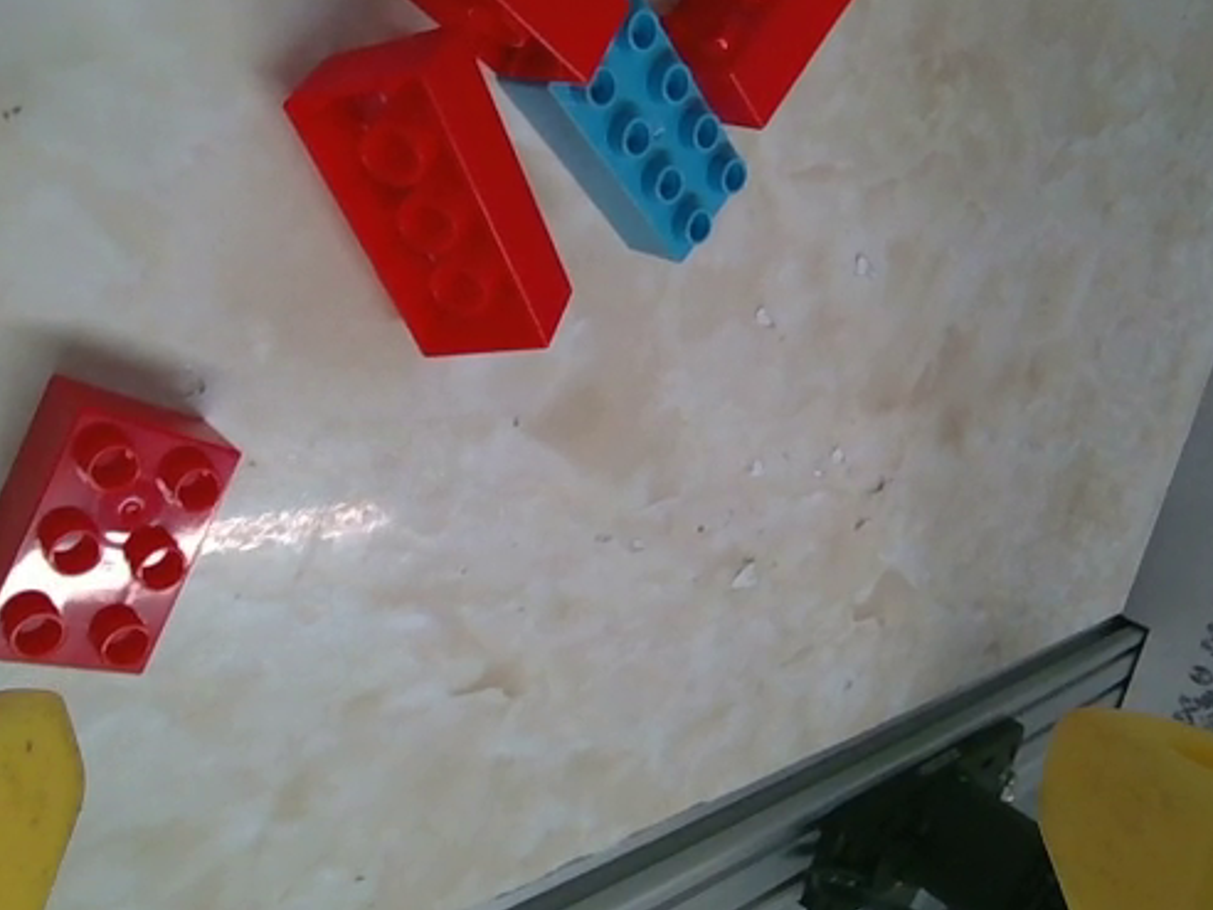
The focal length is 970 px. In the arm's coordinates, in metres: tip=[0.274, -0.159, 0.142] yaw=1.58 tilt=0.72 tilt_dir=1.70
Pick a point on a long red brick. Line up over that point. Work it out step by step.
Long red brick: pixel (427, 191)
Where the gripper would land: (144, 409)
Gap right in the picture ≈ 0.056 m
Gap up in the picture ≈ 0.033 m
Picture right, in the arm's axes = (cos(yaw), sin(yaw)) = (cos(1.58), sin(1.58)) = (-0.009, 1.000)
Picture up, in the arm's axes = (-sin(yaw), cos(yaw)) = (-1.000, -0.009)
Move = gap right * picture right + gap up * picture up = 0.056 * (-0.009, 1.000) + 0.033 * (-1.000, -0.009) = (-0.034, 0.056) m
Target = tip + move = (0.274, -0.159) + (-0.034, 0.056) = (0.240, -0.103) m
Length of the move = sqrt((-0.034)^2 + 0.056^2) = 0.066 m
Already lined up (within 0.02 m)? 0.066 >= 0.02, so no
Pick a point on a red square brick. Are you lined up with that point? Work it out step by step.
Red square brick: pixel (94, 524)
Where the gripper would land: (144, 409)
Gap right in the picture ≈ -0.012 m
Gap up in the picture ≈ -0.018 m
Picture right, in the arm's axes = (cos(yaw), sin(yaw)) = (cos(1.58), sin(1.58)) = (-0.009, 1.000)
Picture up, in the arm's axes = (-sin(yaw), cos(yaw)) = (-1.000, -0.009)
Move = gap right * picture right + gap up * picture up = -0.012 * (-0.009, 1.000) + (-0.018) * (-1.000, -0.009) = (0.018, -0.012) m
Target = tip + move = (0.274, -0.159) + (0.018, -0.012) = (0.292, -0.171) m
Length of the move = sqrt(0.018^2 + (-0.012)^2) = 0.022 m
Lined up (within 0.02 m)? 0.022 >= 0.02, so no
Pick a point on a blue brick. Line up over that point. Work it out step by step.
Blue brick: pixel (649, 129)
Where the gripper would land: (144, 409)
Gap right in the picture ≈ 0.114 m
Gap up in the picture ≈ 0.041 m
Picture right, in the arm's axes = (cos(yaw), sin(yaw)) = (cos(1.58), sin(1.58)) = (-0.009, 1.000)
Picture up, in the arm's axes = (-sin(yaw), cos(yaw)) = (-1.000, -0.009)
Move = gap right * picture right + gap up * picture up = 0.114 * (-0.009, 1.000) + 0.041 * (-1.000, -0.009) = (-0.042, 0.114) m
Target = tip + move = (0.274, -0.159) + (-0.042, 0.114) = (0.232, -0.045) m
Length of the move = sqrt((-0.042)^2 + 0.114^2) = 0.121 m
Already lined up (within 0.02 m)? 0.121 >= 0.02, so no
